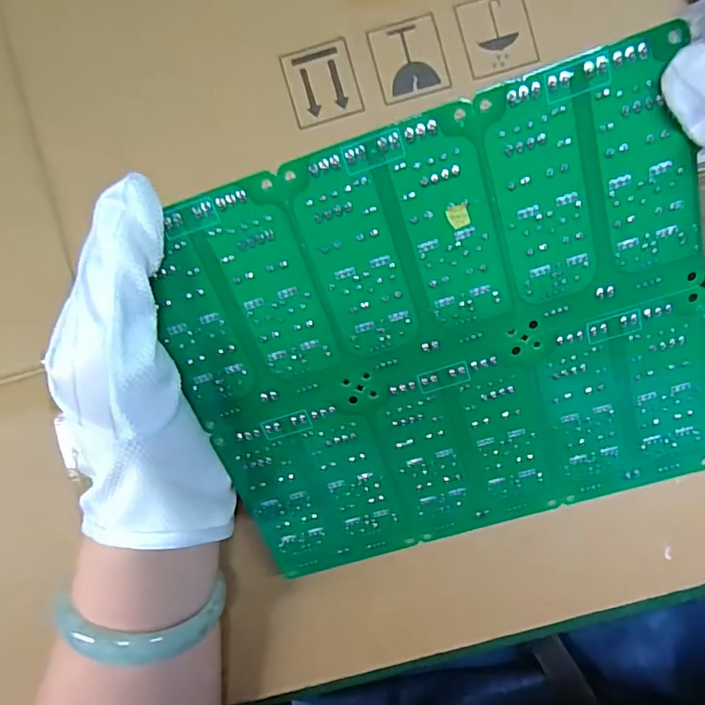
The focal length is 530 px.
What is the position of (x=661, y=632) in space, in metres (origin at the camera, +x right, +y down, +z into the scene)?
(0.211, 0.191, 0.326)

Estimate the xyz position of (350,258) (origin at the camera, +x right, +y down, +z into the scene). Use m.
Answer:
(0.000, -0.034, 0.202)

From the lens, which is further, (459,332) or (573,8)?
(573,8)

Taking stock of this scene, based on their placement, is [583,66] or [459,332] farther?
[459,332]

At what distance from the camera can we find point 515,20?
28.1 centimetres

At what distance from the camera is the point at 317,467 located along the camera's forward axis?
234 mm

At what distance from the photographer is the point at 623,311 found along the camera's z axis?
0.657ft

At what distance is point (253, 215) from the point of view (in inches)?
7.83

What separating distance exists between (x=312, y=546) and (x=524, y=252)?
6.51 inches

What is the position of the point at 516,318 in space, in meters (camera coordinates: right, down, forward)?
(0.065, -0.013, 0.205)

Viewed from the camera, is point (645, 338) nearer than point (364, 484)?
Yes

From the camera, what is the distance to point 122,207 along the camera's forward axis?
0.193 m

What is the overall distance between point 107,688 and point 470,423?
0.195m

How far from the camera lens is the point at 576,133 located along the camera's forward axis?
180mm

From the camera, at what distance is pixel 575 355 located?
0.208 meters

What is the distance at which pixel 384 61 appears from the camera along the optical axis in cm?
28.7

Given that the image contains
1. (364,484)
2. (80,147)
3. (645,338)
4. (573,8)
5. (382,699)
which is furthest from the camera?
(382,699)

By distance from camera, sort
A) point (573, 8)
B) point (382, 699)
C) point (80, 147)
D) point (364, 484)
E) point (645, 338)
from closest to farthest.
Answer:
point (645, 338) → point (364, 484) → point (573, 8) → point (80, 147) → point (382, 699)

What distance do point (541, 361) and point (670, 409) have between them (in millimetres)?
62

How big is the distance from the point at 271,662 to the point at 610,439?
0.685 ft

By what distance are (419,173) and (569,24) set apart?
160mm

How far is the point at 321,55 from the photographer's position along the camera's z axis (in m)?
0.292

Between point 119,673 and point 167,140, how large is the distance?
1.086 feet
